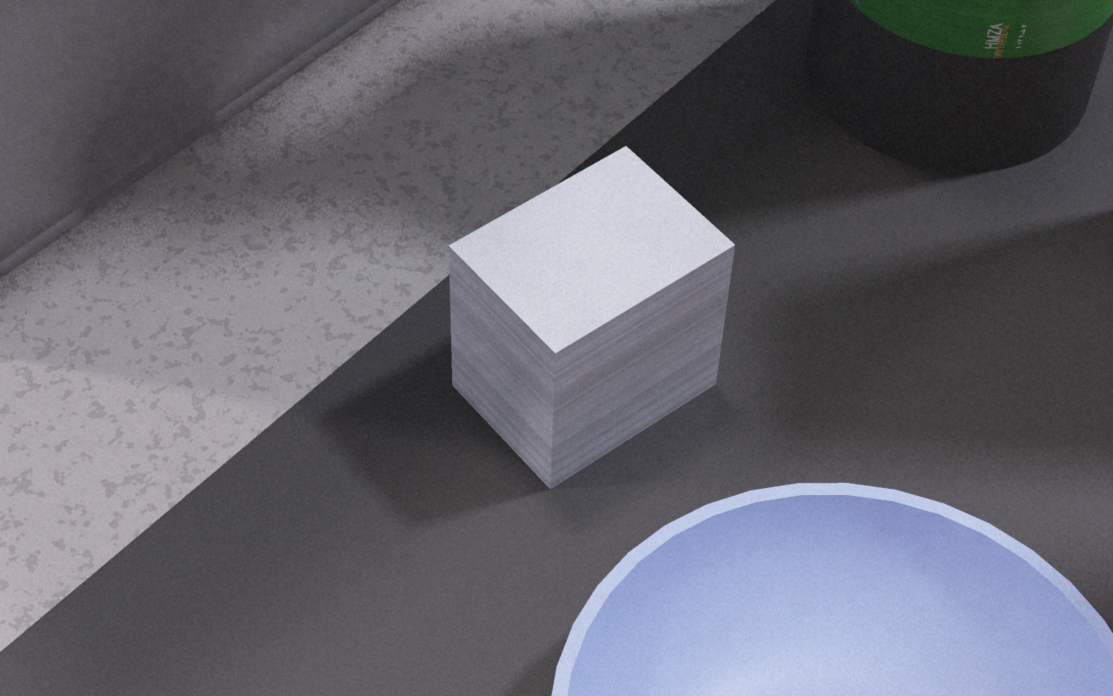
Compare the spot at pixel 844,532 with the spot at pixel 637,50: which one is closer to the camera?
Depth-wise, of the spot at pixel 844,532 and the spot at pixel 637,50, the nearer is the spot at pixel 844,532.
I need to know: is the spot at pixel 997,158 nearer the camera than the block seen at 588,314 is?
No.
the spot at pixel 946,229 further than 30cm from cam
Yes.
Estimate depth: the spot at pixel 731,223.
From the viewpoint of this photo, the spot at pixel 731,223 is 51.6cm away.
